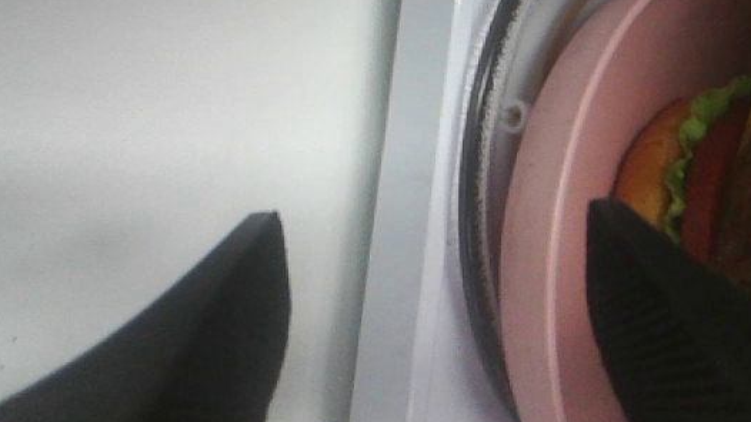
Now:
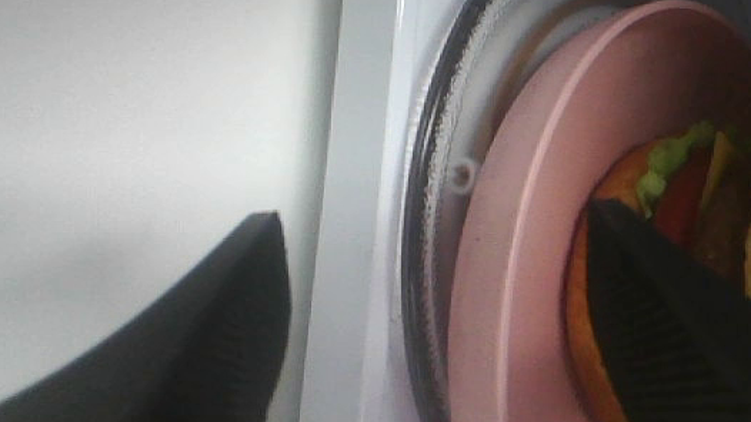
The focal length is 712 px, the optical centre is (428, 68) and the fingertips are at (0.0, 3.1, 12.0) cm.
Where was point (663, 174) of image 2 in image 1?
[704, 120]
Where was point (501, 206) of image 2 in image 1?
[549, 149]
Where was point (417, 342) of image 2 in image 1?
[472, 269]
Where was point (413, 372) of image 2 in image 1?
[470, 306]
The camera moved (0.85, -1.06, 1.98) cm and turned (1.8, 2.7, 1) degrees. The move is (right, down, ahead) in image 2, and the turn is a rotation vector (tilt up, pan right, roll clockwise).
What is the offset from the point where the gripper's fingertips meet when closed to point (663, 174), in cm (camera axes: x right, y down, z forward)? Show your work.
Match in image 1: (704, 120)
Lens distortion: small
Without the rotation = (704, 120) rotated by (-1.8, -2.7, -1) degrees = (668, 137)
Shift in y = 137 - 174 = -37 px
Pixels from centre = 137 - 68 = 69 px
Depth = (focal length · move down - pixels from centre · move ahead) / shift = (712 · (-1.06) - 69 · 1.98) / (-37) = (-754.72 - 136.62) / (-37) = -891.34 / (-37) = 24.1 cm
Right of the camera = (x - centre x) · depth / focal length = (663 - 428) · 24.1 / 712 = 8.0 cm
Down from the camera = (y - centre y) · depth / focal length = (174 - 68) · 24.1 / 712 = 3.6 cm
From the fingertips = (right, down, depth) - fingertips = (8.0, 3.6, 24.1) - (0.0, 3.1, 12.0) = (8.0, 0.5, 12.1) cm
Between the fingers? no
